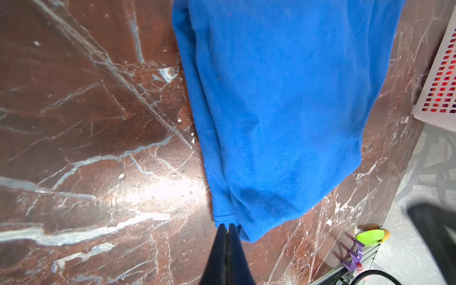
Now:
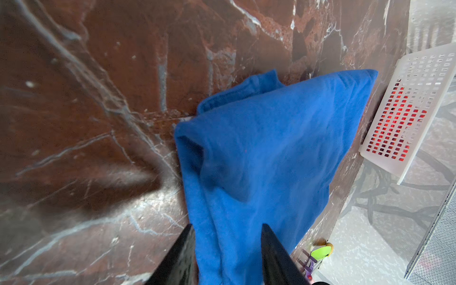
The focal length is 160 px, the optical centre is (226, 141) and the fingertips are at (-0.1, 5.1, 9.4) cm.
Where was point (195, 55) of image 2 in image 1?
[161, 8]
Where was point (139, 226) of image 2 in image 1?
[140, 167]
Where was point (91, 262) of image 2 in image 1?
[106, 192]
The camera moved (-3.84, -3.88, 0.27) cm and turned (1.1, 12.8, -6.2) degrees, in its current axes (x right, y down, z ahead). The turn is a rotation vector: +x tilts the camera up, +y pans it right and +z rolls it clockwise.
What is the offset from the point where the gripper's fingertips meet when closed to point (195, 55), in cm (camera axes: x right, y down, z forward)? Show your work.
Match in image 1: (161, 8)
Lens distortion: small
Corrected for the turn = (161, 8) rotated by (-1.1, -12.8, 6.2) degrees = (133, -11)
Parallax in y = -11 - 55 = -66 px
Pixels from centre = -11 - 141 = -152 px
Depth = (focal length · move down - pixels from centre · move ahead) / parallax = (160 · (-3.88) - (-152) · 0.27) / (-66) = (-620.8 - (-41.04)) / (-66) = -579.76 / (-66) = 8.8 cm
Right of the camera ≈ -1.7 cm
Down from the camera ≈ -4.4 cm
From the fingertips = (right, down, depth) - fingertips = (-1.7, -4.4, 8.8) - (-0.1, 5.1, 9.4) = (-1.6, -9.5, -0.6) cm
Would closing now pinch that exact spot? no
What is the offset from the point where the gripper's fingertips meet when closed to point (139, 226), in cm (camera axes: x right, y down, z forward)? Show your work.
Match in image 1: (140, 167)
Lens distortion: small
Corrected for the turn = (140, 167) rotated by (-1.1, -12.8, 6.2) degrees = (83, 162)
Parallax in y = 162 - 226 = -64 px
Pixels from centre = 162 - 141 = 21 px
Depth = (focal length · move down - pixels from centre · move ahead) / parallax = (160 · (-3.88) - 21 · 0.27) / (-64) = (-620.8 - 5.67) / (-64) = -626.47 / (-64) = 9.8 cm
Right of the camera ≈ -5.4 cm
Down from the camera ≈ 4.9 cm
From the fingertips = (right, down, depth) - fingertips = (-5.4, 4.9, 9.8) - (-0.1, 5.1, 9.4) = (-5.3, -0.2, 0.4) cm
Would closing now pinch that exact spot? no
